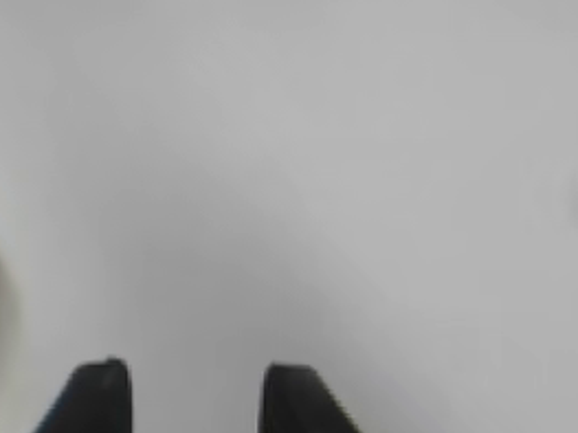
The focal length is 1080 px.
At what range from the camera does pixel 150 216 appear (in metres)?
0.382

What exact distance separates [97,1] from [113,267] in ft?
0.337

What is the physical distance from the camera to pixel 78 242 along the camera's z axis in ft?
1.235

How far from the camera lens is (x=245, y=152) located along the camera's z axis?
39.2cm

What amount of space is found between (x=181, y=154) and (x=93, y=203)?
0.036 m

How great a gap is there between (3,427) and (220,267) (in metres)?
0.092

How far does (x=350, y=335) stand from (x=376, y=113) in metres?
0.083

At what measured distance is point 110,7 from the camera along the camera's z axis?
1.313 feet

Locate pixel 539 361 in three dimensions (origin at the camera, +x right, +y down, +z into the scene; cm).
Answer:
(8.5, 4.9, 38.8)

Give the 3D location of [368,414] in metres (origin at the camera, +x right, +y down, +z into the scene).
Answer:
(0.026, 0.067, 0.375)

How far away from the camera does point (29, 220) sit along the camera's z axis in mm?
376

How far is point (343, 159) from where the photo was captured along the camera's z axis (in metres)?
0.397

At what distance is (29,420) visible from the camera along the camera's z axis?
1.180ft

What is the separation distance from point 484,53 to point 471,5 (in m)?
0.020

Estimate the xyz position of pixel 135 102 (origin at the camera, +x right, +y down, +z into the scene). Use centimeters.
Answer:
(-5.6, -4.2, 39.2)

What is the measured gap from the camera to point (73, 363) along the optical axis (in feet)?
1.201

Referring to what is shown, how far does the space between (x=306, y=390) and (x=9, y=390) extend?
0.271m

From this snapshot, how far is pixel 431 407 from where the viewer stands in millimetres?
379
